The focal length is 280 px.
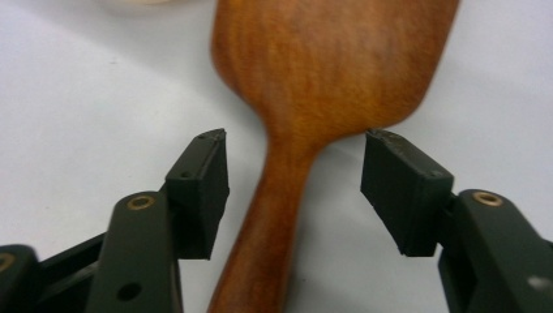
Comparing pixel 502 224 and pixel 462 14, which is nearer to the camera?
pixel 502 224

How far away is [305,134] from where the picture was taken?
0.301ft

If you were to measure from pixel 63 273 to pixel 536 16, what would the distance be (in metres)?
0.201

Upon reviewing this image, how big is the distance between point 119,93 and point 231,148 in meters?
0.063

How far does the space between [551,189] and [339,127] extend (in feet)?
0.355

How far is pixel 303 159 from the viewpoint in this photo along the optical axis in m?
0.095

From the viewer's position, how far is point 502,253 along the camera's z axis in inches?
2.10

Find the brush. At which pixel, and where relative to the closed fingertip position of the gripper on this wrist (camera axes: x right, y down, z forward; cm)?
[326, 59], offset (0.6, -3.6, -2.7)

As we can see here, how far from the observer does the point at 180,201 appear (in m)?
0.073

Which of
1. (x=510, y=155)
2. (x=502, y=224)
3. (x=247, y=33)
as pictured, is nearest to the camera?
(x=502, y=224)

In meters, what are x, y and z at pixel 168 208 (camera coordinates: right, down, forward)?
(-0.027, 0.013, 0.070)

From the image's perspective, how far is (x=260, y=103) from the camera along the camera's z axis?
0.091 m

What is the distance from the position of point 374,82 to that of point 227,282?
8.1 cm

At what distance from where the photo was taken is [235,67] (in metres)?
0.089

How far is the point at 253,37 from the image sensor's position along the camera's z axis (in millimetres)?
86

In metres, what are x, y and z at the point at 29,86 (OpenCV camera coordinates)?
(-0.125, -0.035, 0.142)

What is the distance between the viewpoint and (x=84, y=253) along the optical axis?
0.065m

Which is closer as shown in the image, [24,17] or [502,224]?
[502,224]
